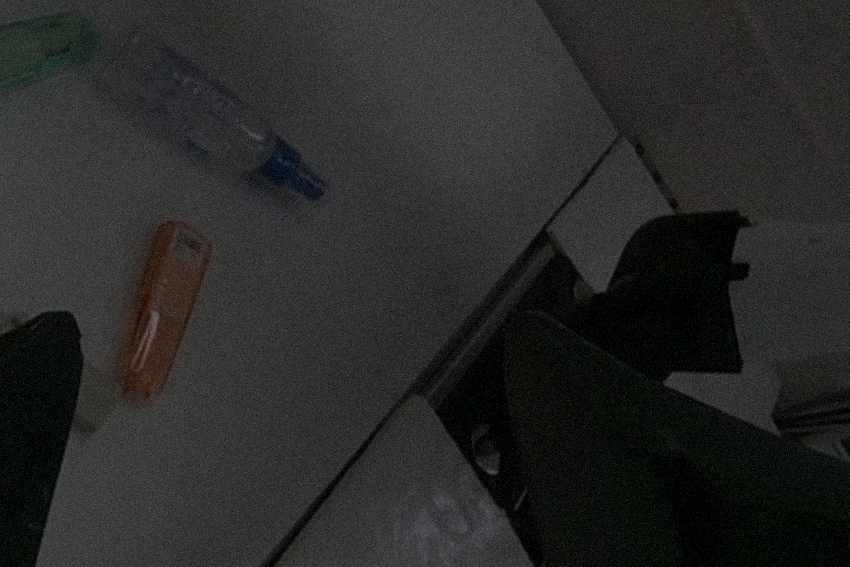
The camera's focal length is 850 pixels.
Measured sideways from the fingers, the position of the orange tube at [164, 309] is 61 mm left.
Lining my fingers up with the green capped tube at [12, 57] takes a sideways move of 126 mm left.
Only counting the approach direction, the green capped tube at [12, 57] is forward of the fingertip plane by 209 mm.
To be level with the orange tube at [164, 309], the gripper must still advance 128 mm.
